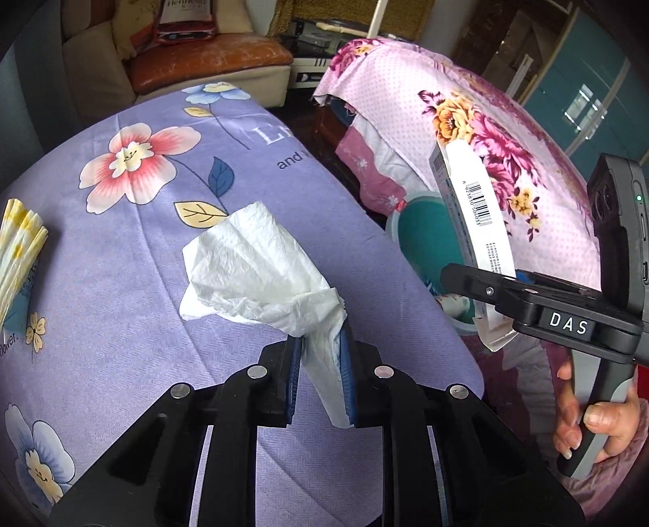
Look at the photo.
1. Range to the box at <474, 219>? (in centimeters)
12.0 cm
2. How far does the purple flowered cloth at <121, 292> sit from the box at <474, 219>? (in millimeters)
253 mm
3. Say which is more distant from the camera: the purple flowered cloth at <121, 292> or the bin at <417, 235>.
The bin
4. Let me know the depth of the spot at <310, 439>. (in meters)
0.139 m
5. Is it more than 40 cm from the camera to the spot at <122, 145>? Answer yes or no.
No
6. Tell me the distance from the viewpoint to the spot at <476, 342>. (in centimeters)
52.6 cm
